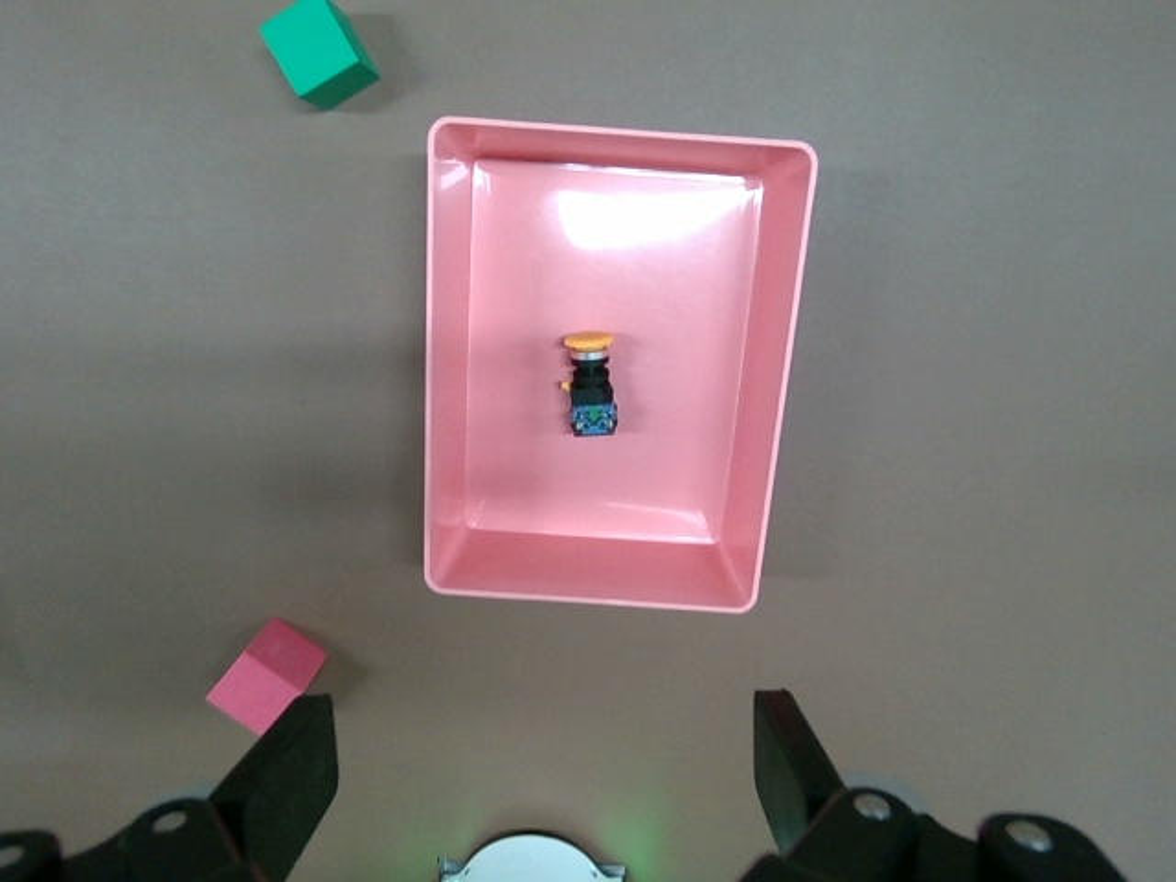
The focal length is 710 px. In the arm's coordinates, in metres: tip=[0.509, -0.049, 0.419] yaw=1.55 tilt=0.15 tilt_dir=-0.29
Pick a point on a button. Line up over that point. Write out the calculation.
Button: pixel (588, 383)
Going straight down, the gripper lands at: (592, 391)
Offset right in the picture ≈ -0.002 m
Offset up in the picture ≈ 0.006 m
Picture right, in the arm's axes = (cos(yaw), sin(yaw)) = (cos(1.55), sin(1.55)) = (0.021, 1.000)
Picture up, in the arm's axes = (-sin(yaw), cos(yaw)) = (-1.000, 0.021)
Move = offset right × picture right + offset up × picture up = -0.002 × (0.021, 1.000) + 0.006 × (-1.000, 0.021) = (-0.006, -0.002) m
New position = tip + move = (0.509, -0.049) + (-0.006, -0.002) = (0.503, -0.051) m
Distance to move = √((-0.006)² + (-0.002)²) = 0.006 m
Already lined up (within 0.02 m)? 0.006 < 0.02, so yes
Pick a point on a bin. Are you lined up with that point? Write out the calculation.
Bin: pixel (783, 368)
Going straight down, the gripper lands at: (592, 391)
Offset right in the picture ≈ 0.129 m
Offset up in the picture ≈ 0.026 m
Picture right, in the arm's axes = (cos(yaw), sin(yaw)) = (cos(1.55), sin(1.55)) = (0.021, 1.000)
Picture up, in the arm's axes = (-sin(yaw), cos(yaw)) = (-1.000, 0.021)
Move = offset right × picture right + offset up × picture up = 0.129 × (0.021, 1.000) + 0.026 × (-1.000, 0.021) = (-0.023, 0.130) m
New position = tip + move = (0.509, -0.049) + (-0.023, 0.130) = (0.486, 0.081) m
Distance to move = √((-0.023)² + 0.130²) = 0.132 m
Lined up (within 0.02 m)? 0.132 ≥ 0.02, so no
